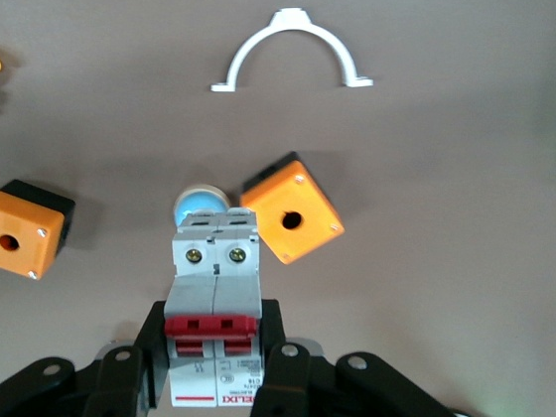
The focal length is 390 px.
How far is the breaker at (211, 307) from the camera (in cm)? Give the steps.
Real size: about 3.6 cm
Endpoints: (165, 309), (261, 306)
Apparent size = sqrt((261 - 165)^2 + (309 - 306)^2) = 96 px
Depth = focal length * real size / apparent size = 390 * 3.6 / 96 = 14.6 cm
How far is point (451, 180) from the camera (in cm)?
42.0
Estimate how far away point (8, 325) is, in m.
0.534
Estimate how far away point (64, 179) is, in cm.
43.8
